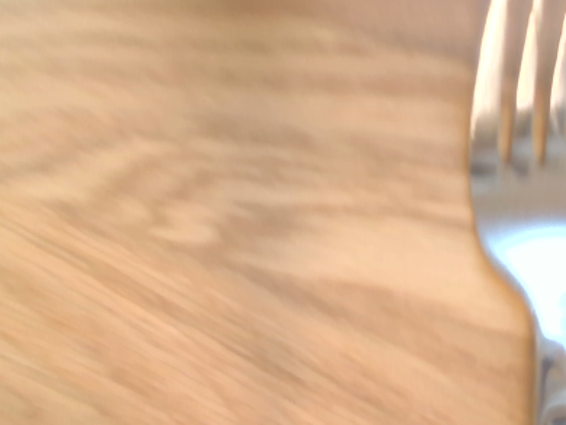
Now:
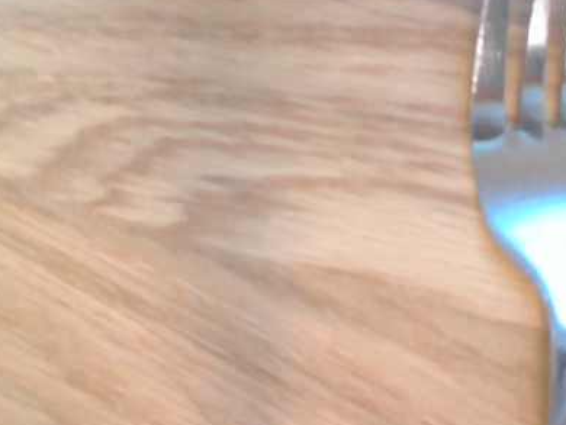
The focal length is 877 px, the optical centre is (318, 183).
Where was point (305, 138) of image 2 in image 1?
[324, 171]
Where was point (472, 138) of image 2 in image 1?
[469, 174]
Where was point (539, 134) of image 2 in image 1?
[527, 172]
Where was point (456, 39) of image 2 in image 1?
[456, 91]
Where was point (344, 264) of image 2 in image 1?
[356, 280]
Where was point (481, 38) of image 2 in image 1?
[477, 92]
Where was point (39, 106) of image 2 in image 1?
[97, 140]
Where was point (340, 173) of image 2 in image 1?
[354, 201]
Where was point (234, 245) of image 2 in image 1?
[261, 262]
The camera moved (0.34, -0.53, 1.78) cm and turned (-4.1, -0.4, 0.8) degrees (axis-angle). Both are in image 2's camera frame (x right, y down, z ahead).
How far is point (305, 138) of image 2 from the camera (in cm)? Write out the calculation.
Same point in image 1: (324, 171)
Lens distortion: small
Without the rotation = (324, 171) rotated by (4.1, 0.4, -0.8) degrees = (330, 108)
Disparity in y = 108 - 138 = -30 px
Pixels from centre = 108 - 183 = -75 px
Depth = (focal length · move down - pixels from centre · move ahead) / disparity = (877 · (-0.53) - (-75) · 1.78) / (-30) = (-464.81 - (-133.5)) / (-30) = -331.31 / (-30) = 11.0 cm
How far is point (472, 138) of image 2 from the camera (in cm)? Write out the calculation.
Same point in image 1: (469, 174)
Lens distortion: small
Without the rotation = (469, 174) rotated by (4.1, 0.4, -0.8) degrees = (475, 109)
Disparity in y = 109 - 138 = -29 px
Pixels from centre = 109 - 183 = -74 px
Depth = (focal length · move down - pixels from centre · move ahead) / disparity = (877 · (-0.53) - (-74) · 1.78) / (-29) = (-464.81 - (-131.72)) / (-29) = -333.09 / (-29) = 11.5 cm
